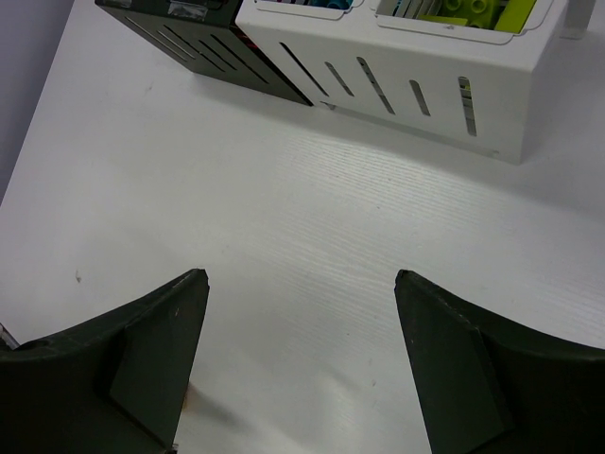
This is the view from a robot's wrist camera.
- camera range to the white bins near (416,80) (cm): 21.6
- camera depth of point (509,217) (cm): 26.8
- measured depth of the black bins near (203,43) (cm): 31.8
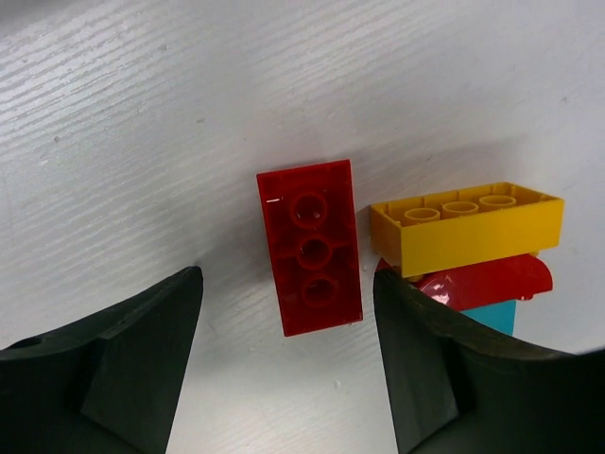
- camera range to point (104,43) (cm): 11.6
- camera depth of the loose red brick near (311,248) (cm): 13.5
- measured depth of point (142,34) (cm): 11.7
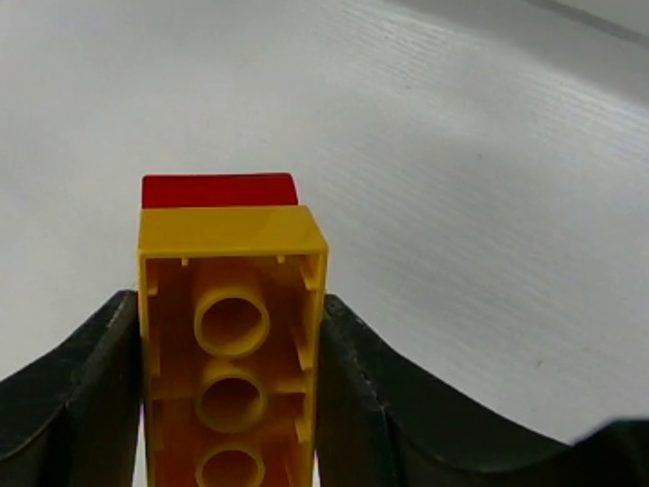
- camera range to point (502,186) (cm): 32.1
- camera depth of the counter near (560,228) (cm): 30.8
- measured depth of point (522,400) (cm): 31.0
